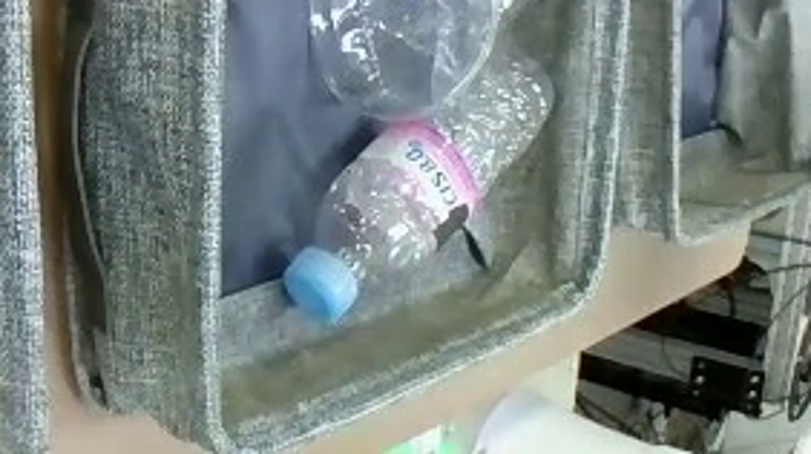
required jaw opening for the bottle at pixel (412, 185) (meters):
0.05
the bottle at pixel (412, 185) camera range (meters):
0.45
